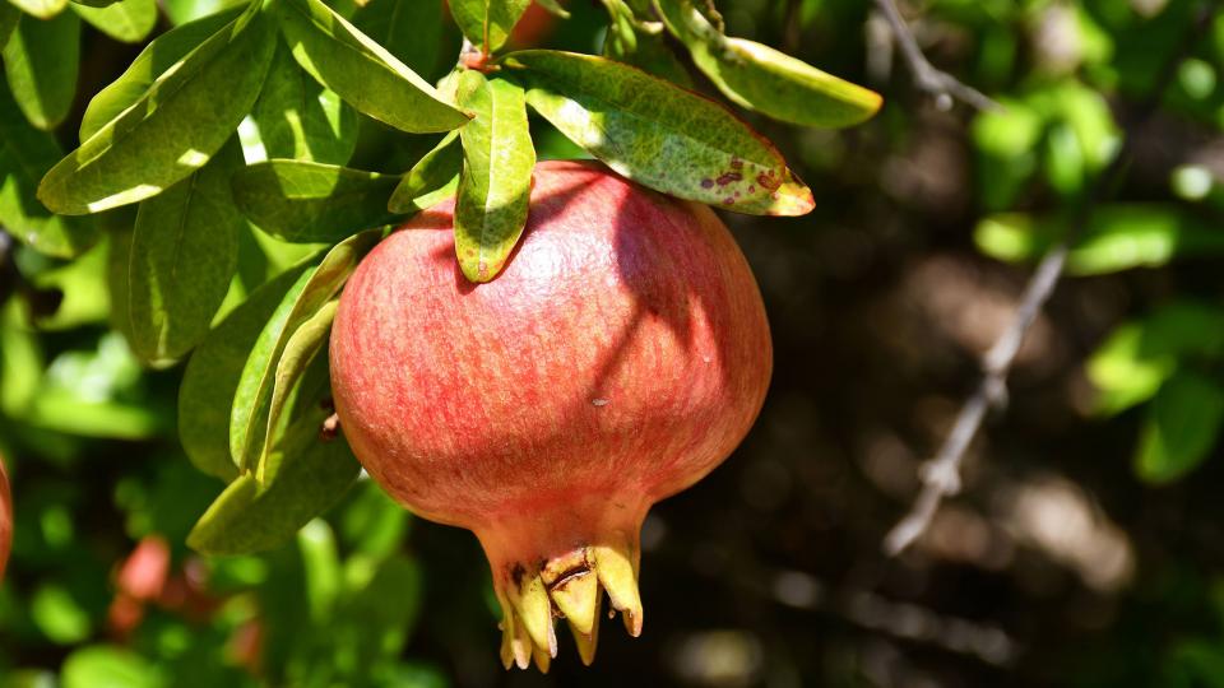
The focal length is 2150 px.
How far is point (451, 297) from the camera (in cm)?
36.5
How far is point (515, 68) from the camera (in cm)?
39.8
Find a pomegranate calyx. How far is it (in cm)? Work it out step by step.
Position in the image: (566, 602)
Edges: (501, 636), (636, 565)
Size in pixels = √((636 - 501)² + (636 - 565)²) = 153 px
Real size ≈ 2.8 cm
Depth = focal length × real size / size in pixels = 2150 × 2.8 / 153 = 39.3 cm
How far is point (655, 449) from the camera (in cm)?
37.7
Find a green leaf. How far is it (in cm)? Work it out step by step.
Position in the image: (661, 134)
Edges: (505, 57), (811, 205)
Size in pixels = √((811 - 505)² + (205 - 57)²) = 340 px
Real size ≈ 6.1 cm
Depth = focal length × real size / size in pixels = 2150 × 6.1 / 340 = 38.6 cm
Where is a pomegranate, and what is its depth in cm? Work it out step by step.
Position in the image: (552, 387)
Edges: (502, 659), (655, 196)
Size in pixels = √((655 - 502)² + (659 - 196)²) = 488 px
Real size ≈ 8.5 cm
Depth = focal length × real size / size in pixels = 2150 × 8.5 / 488 = 37.4 cm
